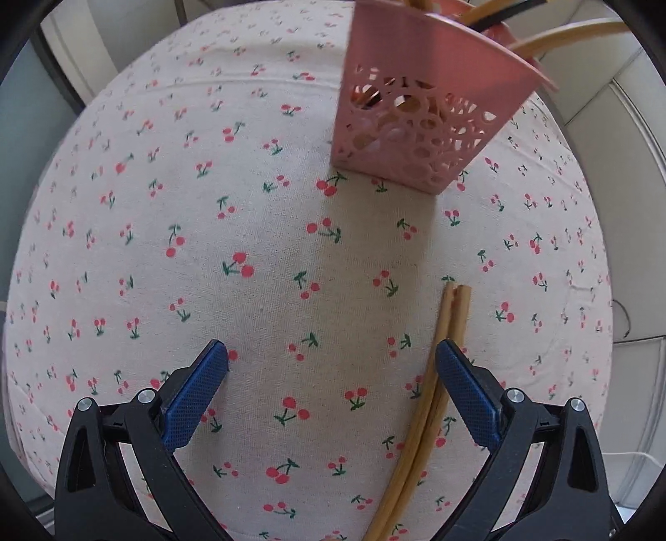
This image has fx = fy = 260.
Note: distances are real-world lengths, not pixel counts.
Operator: What's the straight distance from pixel 219,344 over to pixel 353,173?
Robot: 4.5 inches
Operator: How far is pixel 447,364 from where the picture was taken?
Robot: 3.9 inches
Operator: Out of pixel 353,173 and pixel 328,331, which one is the farther away?
Robot: pixel 353,173
Operator: Estimate the camera's range to pixel 413,430.
Robot: 4.2 inches
Operator: Estimate, in the real 3D scene, the distance from pixel 328,331 to pixel 447,364.
Robot: 2.2 inches
Operator: Please tell me the depth of pixel 334,76 as seen from the camera.
Robot: 6.3 inches
